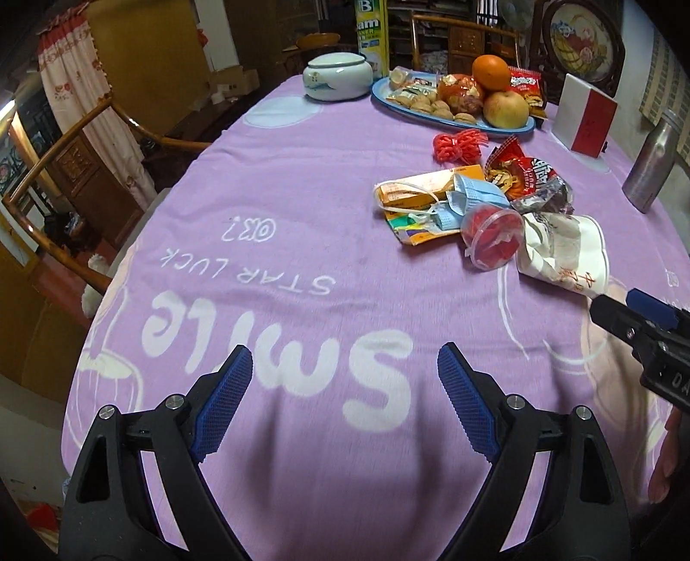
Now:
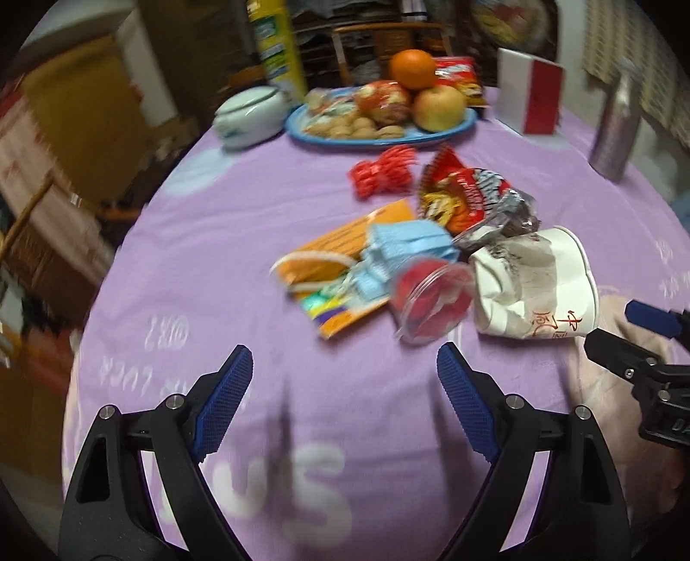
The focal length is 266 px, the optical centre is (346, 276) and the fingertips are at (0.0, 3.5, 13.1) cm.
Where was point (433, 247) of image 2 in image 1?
[497, 202]
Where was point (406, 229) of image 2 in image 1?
[480, 184]
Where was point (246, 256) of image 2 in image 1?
[335, 182]
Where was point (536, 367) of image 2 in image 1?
[560, 312]
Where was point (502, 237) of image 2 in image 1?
[545, 211]
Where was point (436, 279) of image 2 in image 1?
[501, 216]
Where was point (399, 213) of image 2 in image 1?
[475, 173]
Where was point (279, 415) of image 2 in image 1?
[358, 302]
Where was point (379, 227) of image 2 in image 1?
[461, 177]
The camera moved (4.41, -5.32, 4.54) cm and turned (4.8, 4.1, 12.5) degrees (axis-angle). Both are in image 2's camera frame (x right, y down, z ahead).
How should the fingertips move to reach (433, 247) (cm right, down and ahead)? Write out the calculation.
Same point in image 1: (497, 202)
Lens distortion: too large to triangulate
Estimated depth: about 16.4 cm
Right of the camera: about 5.6 cm
Down from the camera: about -1.9 cm
From the fingertips = (right, down, depth) - fingertips = (5.6, -1.9, 16.4) - (0.0, 3.5, 13.1) = (5.6, -5.4, 3.3) cm
Between the fingers? no
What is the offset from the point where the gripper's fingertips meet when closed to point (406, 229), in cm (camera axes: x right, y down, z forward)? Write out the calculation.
Same point in image 1: (480, 184)
Lens distortion: too large to triangulate
Estimated depth: about 16.8 cm
Right of the camera: about 3.9 cm
Down from the camera: about -3.1 cm
From the fingertips = (right, down, depth) - fingertips = (3.9, -3.1, 16.8) - (0.0, 3.5, 13.1) = (3.9, -6.6, 3.7) cm
Between the fingers? no
